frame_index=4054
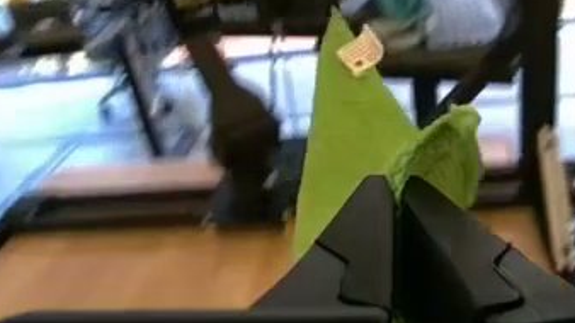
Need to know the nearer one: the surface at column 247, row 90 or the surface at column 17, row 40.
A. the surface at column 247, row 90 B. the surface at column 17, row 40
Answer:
A.
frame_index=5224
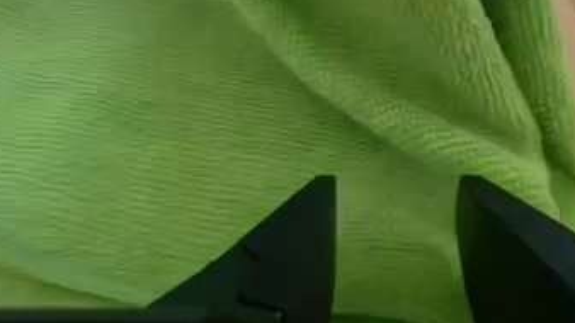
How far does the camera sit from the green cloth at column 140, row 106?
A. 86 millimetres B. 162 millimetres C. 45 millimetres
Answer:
B.
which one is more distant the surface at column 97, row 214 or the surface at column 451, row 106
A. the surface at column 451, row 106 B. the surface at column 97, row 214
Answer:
B.
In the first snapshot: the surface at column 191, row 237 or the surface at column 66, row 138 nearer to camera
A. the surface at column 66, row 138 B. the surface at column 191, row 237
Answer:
B.
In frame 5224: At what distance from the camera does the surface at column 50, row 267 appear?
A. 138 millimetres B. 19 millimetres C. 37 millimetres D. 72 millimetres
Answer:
A.
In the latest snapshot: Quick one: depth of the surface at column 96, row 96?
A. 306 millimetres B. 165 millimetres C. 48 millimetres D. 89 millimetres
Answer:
B.
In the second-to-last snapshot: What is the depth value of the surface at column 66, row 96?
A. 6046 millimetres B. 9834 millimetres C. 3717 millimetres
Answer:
C.
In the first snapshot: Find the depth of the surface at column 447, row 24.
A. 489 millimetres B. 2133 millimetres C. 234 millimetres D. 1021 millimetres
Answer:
D.
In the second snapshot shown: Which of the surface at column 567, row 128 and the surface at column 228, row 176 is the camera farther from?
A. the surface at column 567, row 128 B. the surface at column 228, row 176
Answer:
B.
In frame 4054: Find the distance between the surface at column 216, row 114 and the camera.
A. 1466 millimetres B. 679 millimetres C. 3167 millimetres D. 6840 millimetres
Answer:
B.
